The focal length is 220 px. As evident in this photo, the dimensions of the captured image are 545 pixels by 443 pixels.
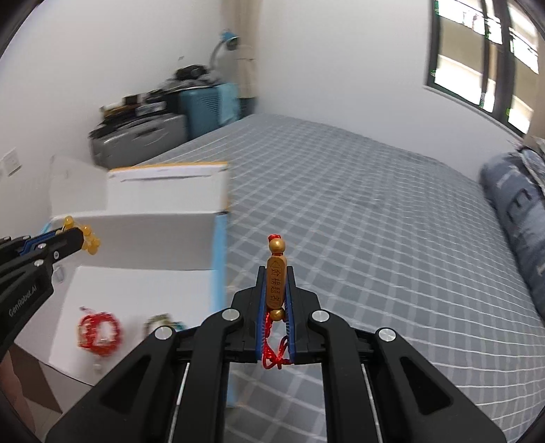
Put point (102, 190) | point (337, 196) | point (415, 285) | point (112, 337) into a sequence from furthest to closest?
point (337, 196), point (102, 190), point (415, 285), point (112, 337)

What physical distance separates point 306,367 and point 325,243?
0.262 meters

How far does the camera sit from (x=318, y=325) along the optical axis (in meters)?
0.067

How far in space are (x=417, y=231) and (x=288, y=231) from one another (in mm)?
383

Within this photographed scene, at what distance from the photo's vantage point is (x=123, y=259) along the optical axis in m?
0.312

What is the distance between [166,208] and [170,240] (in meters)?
0.220

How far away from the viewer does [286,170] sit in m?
0.736

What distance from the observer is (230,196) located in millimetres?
566

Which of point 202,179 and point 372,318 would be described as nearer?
point 372,318

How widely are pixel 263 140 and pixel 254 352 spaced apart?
0.978 meters

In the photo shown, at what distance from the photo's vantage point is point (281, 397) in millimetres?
200

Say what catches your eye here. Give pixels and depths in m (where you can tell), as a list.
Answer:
- gold-coloured charm (276,283): 0.097 m
- red cord (277,360)
- checked bedsheet (377,237): 0.477 m
- multicoloured bracelet (163,321)
- red bead bracelet (98,332)

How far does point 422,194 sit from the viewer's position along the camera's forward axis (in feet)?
2.263

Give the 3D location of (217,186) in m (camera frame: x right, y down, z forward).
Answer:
(-0.132, -0.084, 0.506)

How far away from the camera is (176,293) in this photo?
309mm

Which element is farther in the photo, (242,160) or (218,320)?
(242,160)

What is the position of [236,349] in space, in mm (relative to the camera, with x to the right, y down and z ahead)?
(-12, 41, 60)

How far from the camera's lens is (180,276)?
1.096ft
